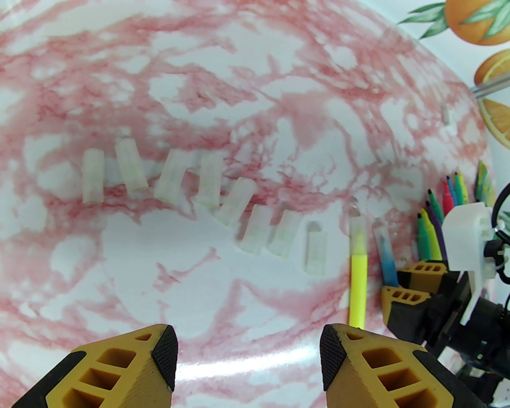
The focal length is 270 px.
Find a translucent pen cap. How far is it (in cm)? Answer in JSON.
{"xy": [243, 190], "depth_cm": 20.5}
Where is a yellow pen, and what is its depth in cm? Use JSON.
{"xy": [431, 232], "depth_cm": 27.7}
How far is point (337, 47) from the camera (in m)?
0.271
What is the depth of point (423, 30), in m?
0.378
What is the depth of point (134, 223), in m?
0.174
